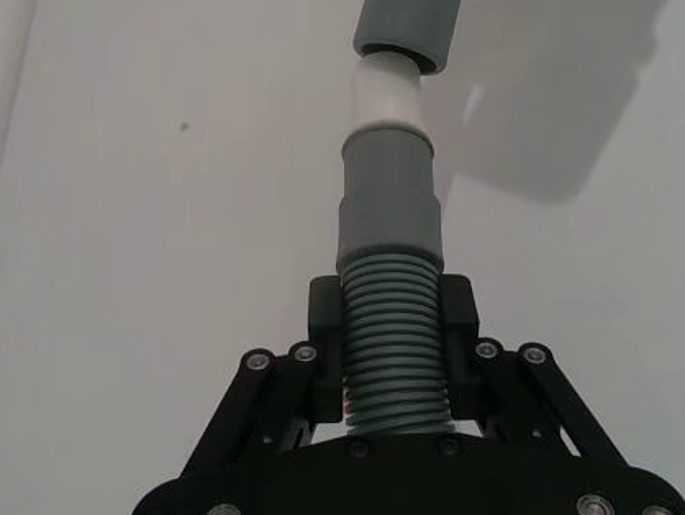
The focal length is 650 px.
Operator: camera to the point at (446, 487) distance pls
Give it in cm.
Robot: The depth is 9.1 centimetres.
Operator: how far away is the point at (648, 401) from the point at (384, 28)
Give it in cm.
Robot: Best guess: 12.4 centimetres.
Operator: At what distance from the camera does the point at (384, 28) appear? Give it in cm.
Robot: It's 16.0 centimetres away.
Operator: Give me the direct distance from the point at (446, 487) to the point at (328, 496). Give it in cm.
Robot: It comes to 1.6 centimetres.
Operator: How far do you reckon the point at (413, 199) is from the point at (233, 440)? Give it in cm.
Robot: 6.8 centimetres or so.
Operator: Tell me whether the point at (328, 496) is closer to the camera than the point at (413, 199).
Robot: Yes
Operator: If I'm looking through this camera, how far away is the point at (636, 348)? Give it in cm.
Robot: Around 18.3 centimetres.
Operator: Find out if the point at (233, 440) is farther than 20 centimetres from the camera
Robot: No
